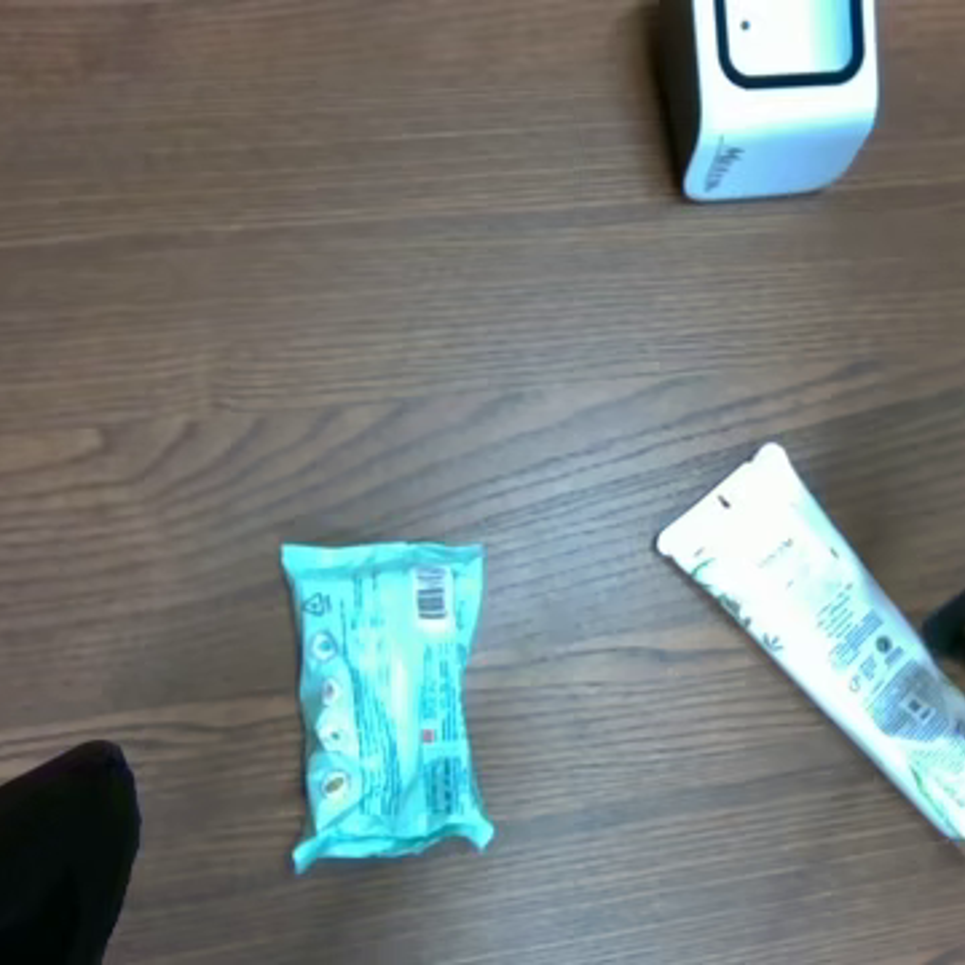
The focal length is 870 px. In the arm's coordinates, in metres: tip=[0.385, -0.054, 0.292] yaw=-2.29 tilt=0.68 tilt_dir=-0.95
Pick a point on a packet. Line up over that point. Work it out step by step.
Packet: at (387, 599)
Where the gripper would land: (453, 700)
Gap right in the image ≈ -0.030 m
Gap up in the image ≈ 0.042 m
Image right, in the arm's axes = (cos(yaw), sin(yaw)) = (cos(-2.29), sin(-2.29)) = (-0.659, -0.752)
Image up, in the arm's axes = (-sin(yaw), cos(yaw)) = (0.752, -0.659)
Move = gap right × image right + gap up × image up = -0.030 × (-0.659, -0.752) + 0.042 × (0.752, -0.659) = (0.051, -0.005) m
New position = tip + move = (0.385, -0.054) + (0.051, -0.005) = (0.436, -0.059) m
Distance to move = √(0.051² + (-0.005)²) = 0.051 m
Lined up already (within 0.02 m)? 0.051 ≥ 0.02, so no
